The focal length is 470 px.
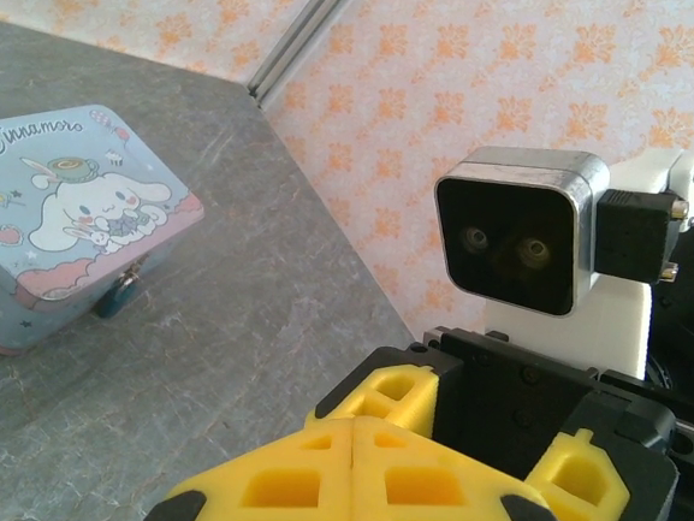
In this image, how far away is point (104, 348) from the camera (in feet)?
1.16

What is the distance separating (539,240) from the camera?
5.05 inches

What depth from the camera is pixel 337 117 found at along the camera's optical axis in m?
0.80

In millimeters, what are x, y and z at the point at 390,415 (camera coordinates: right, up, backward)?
(12, -43, -130)

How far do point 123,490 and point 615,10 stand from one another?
71.0cm

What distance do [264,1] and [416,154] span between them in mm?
327

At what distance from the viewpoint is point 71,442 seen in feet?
0.99

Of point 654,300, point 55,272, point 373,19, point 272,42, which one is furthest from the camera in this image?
point 272,42

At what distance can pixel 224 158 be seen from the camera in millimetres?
621

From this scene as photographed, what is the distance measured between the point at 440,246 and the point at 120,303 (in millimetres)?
489

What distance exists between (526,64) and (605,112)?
12.2 cm

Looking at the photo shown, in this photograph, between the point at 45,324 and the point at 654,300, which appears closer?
the point at 654,300

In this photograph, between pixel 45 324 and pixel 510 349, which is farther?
pixel 45 324

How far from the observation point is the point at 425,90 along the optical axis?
0.72 m

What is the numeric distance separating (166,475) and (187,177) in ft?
1.09

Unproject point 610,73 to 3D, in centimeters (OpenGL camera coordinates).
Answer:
(32.7, 23.1, -58.5)

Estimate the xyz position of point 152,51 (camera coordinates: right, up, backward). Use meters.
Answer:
(-0.271, 0.291, -0.654)

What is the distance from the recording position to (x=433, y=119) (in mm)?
715

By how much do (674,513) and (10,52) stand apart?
0.61 m

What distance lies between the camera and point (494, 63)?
657 mm

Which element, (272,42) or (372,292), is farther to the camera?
(272,42)

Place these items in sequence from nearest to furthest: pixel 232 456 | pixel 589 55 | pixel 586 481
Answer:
pixel 586 481, pixel 232 456, pixel 589 55

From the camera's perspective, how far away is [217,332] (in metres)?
0.44
